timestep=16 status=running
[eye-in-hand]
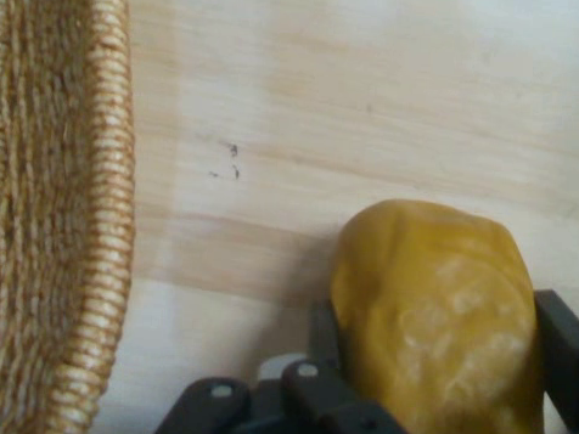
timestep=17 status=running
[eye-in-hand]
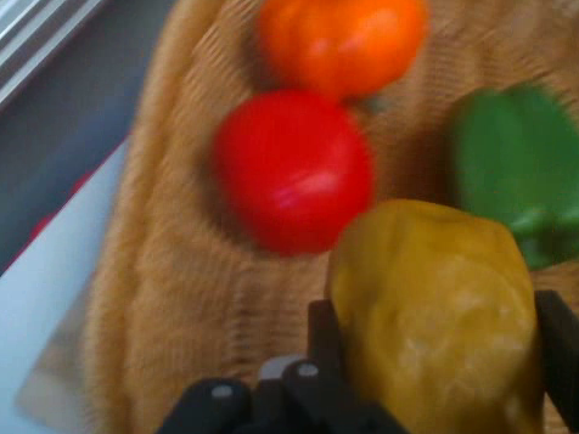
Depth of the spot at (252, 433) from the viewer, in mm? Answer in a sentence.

Along the camera's viewing axis, the spot at (252, 433) is 130 mm out.

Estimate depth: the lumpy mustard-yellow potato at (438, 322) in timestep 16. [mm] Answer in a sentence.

The lumpy mustard-yellow potato at (438, 322) in timestep 16 has a depth from the camera of 161 mm.

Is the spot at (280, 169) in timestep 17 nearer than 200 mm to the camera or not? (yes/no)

no

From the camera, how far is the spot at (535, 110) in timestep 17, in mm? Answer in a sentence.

Along the camera's viewing axis, the spot at (535, 110) in timestep 17 is 325 mm out.

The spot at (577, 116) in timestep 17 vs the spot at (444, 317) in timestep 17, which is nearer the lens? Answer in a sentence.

Of the spot at (577, 116) in timestep 17 and the spot at (444, 317) in timestep 17, nearest the camera position is the spot at (444, 317) in timestep 17.

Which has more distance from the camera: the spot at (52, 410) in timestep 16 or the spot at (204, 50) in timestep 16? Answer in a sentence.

Measured from the camera, the farther of the spot at (204, 50) in timestep 16 and the spot at (52, 410) in timestep 16 is the spot at (204, 50) in timestep 16.

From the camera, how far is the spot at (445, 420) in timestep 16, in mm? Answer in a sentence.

The spot at (445, 420) in timestep 16 has a depth from the camera of 152 mm.

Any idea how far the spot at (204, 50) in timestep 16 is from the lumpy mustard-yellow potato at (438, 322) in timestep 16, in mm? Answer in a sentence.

The Euclidean distance from the spot at (204, 50) in timestep 16 to the lumpy mustard-yellow potato at (438, 322) in timestep 16 measures 132 mm.

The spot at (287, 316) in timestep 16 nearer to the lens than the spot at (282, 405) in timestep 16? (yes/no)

no

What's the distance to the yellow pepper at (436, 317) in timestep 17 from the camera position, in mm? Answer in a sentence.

The picture puts the yellow pepper at (436, 317) in timestep 17 at a depth of 157 mm.

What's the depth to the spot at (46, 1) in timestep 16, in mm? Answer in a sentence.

The camera's distance to the spot at (46, 1) in timestep 16 comes out to 227 mm.

